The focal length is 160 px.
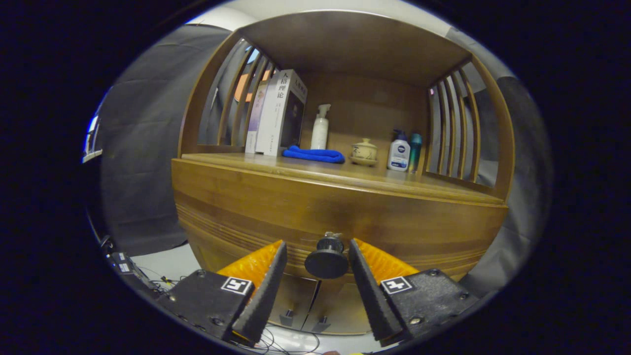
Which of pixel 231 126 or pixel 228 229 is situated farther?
pixel 231 126

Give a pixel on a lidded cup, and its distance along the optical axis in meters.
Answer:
(364, 150), 0.404 meters

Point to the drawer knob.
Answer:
(327,258)

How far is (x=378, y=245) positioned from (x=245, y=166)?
6.61 inches

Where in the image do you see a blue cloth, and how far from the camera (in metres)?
(314, 155), 0.350 metres

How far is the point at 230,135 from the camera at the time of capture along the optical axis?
0.340 m

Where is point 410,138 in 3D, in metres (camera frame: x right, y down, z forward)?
(0.289, -0.148, 0.430)

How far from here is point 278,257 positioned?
109 mm

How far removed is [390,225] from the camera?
13.1 cm

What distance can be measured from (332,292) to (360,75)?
0.678m

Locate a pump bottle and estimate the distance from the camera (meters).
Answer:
(320, 127), 0.444 meters

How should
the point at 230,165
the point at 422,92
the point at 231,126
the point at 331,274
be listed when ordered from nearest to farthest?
the point at 331,274 < the point at 230,165 < the point at 231,126 < the point at 422,92

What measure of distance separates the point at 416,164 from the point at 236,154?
0.498 metres

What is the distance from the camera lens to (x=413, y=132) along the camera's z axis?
0.431 m

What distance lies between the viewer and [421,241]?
128mm

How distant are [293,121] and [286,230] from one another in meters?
0.360

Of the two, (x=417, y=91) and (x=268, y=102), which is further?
(x=417, y=91)

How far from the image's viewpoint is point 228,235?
0.559 feet

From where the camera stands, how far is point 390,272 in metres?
0.079

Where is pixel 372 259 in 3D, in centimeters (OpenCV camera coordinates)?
(4.0, 7.0, 10.2)

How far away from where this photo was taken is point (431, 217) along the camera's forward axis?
0.402ft
